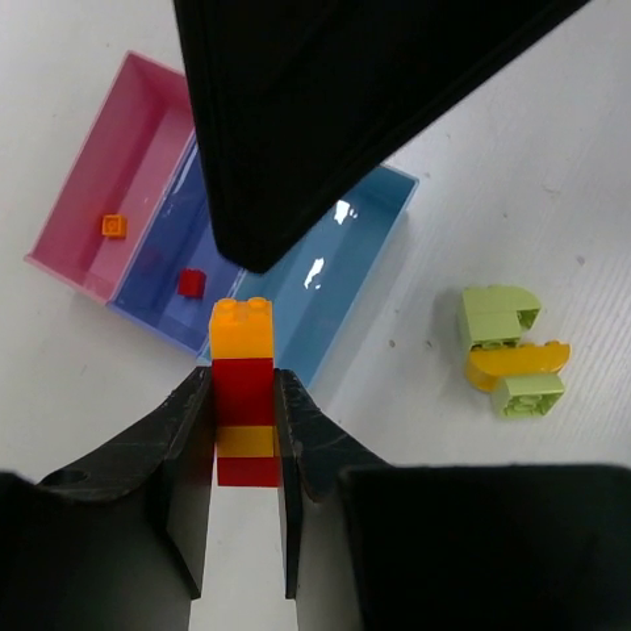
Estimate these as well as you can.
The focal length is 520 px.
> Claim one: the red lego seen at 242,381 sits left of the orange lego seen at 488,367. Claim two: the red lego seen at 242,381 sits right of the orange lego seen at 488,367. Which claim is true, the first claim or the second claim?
the first claim
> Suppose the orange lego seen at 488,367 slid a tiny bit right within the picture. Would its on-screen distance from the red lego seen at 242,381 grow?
yes
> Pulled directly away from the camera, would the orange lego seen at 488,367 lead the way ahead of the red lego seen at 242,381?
yes
